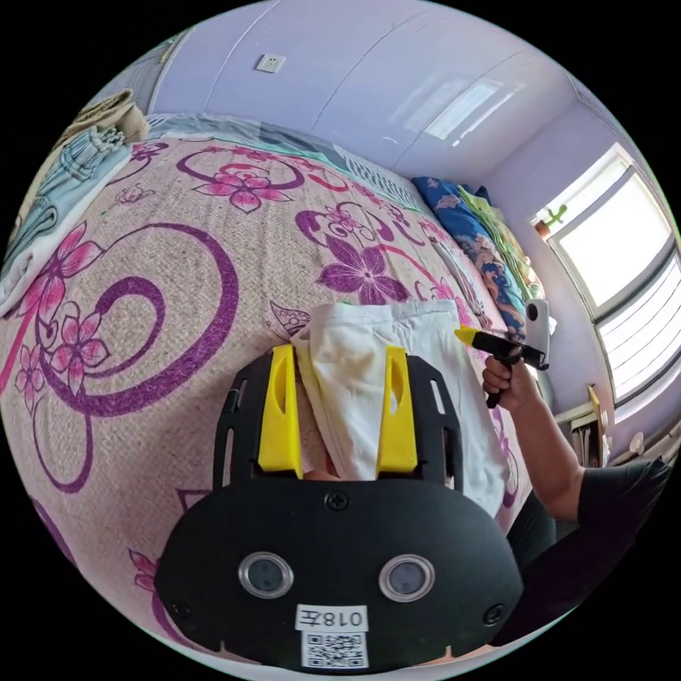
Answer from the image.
The depth of pixel (x=486, y=218) is 84.7 cm.
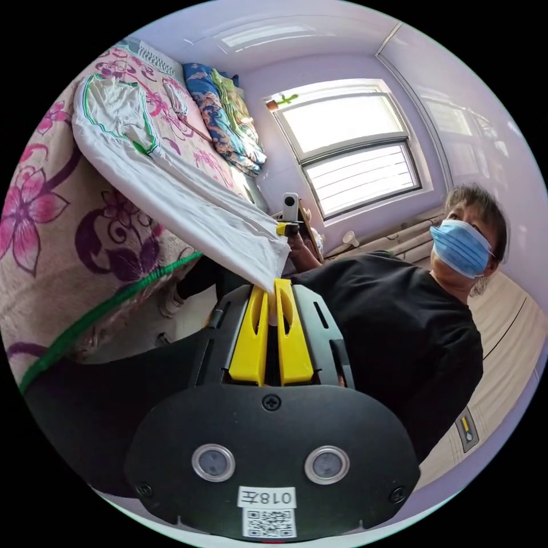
The depth of pixel (x=305, y=373) is 6.2 cm.
